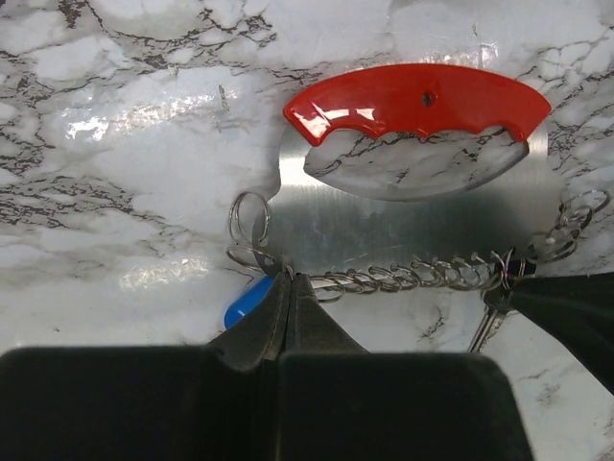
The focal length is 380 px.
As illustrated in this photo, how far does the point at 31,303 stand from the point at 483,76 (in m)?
0.220

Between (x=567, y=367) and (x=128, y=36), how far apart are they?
0.280 m

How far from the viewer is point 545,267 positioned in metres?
0.193

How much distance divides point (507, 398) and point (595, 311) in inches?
5.85

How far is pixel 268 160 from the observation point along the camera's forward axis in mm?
161

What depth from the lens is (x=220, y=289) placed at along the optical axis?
6.92 inches

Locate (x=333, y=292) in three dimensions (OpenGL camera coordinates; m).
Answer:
(0.012, -0.028, -0.184)

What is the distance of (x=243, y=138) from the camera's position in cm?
15.7

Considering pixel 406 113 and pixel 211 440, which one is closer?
pixel 211 440

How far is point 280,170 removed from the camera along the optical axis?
6.25 inches

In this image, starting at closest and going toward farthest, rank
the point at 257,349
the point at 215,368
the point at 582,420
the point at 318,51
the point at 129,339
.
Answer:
the point at 215,368, the point at 257,349, the point at 318,51, the point at 129,339, the point at 582,420

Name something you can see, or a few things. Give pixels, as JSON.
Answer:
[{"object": "blue key", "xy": [245, 303]}, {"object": "red keyring", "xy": [417, 100]}]

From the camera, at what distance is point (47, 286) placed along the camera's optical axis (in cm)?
16.5

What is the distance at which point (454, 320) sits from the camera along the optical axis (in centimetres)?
19.9

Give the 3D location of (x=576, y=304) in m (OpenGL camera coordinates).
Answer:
(0.108, -0.028, -0.150)

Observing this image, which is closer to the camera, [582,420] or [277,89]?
[277,89]

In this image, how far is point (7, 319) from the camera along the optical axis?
0.547 ft

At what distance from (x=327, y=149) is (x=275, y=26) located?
0.052 metres
